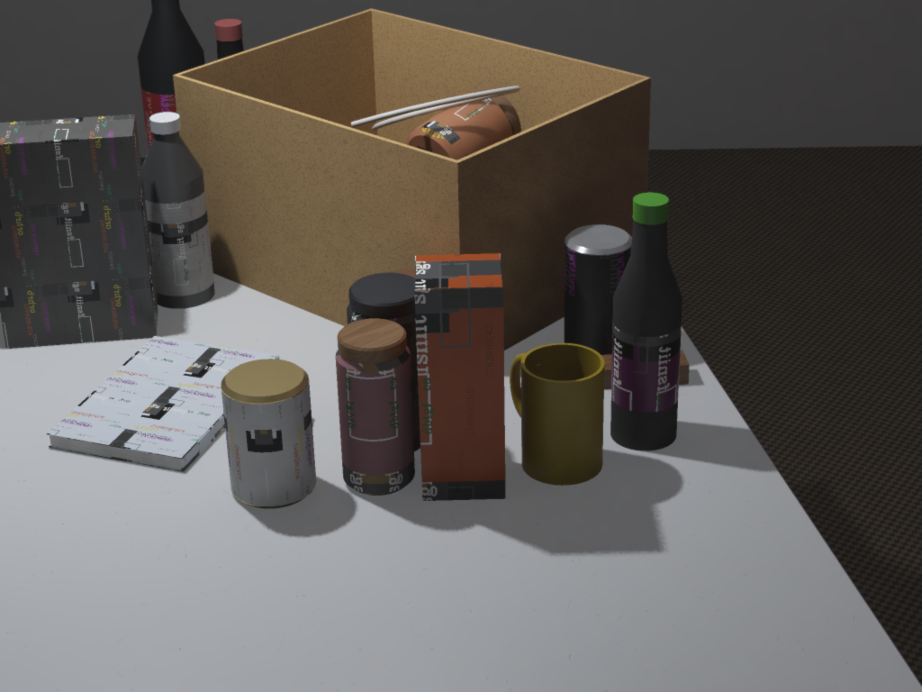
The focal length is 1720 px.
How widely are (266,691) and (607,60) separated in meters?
3.340

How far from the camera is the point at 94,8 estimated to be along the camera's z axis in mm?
4363

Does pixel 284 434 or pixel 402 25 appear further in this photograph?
pixel 402 25

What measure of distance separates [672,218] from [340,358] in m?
2.766

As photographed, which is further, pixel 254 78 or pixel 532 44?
pixel 532 44

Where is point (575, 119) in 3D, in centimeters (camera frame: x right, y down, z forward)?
(11.3, -22.3, 169.3)

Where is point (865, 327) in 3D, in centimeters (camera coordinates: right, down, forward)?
(84.6, -3.9, 359.9)

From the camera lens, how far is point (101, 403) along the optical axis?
5.289 ft

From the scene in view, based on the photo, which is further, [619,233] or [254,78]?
[254,78]

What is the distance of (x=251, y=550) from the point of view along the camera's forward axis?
4.652 feet

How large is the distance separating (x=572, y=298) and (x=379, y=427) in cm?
30.5

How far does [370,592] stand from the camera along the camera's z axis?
1.362 metres

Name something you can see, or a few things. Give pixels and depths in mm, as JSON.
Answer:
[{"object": "box", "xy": [461, 376], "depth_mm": 1420}, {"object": "jar", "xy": [375, 406], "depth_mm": 1439}]

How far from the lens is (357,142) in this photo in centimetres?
165.6

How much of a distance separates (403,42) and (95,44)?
2606 mm

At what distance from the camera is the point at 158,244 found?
70.32 inches

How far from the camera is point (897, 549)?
9.464ft

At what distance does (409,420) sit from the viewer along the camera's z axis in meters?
1.467
